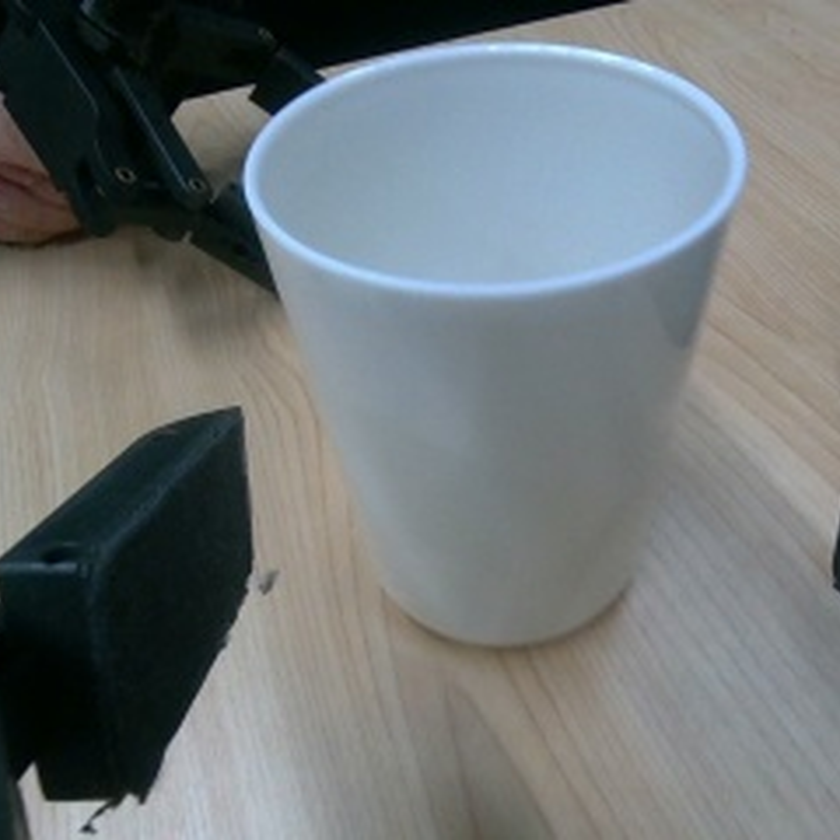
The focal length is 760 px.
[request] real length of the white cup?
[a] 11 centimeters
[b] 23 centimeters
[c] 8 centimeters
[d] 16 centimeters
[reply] [a] 11 centimeters
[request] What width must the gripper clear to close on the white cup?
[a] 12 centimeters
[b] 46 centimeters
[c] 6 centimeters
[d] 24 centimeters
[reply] [c] 6 centimeters
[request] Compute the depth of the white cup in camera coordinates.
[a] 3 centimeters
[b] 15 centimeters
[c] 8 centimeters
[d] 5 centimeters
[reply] [b] 15 centimeters
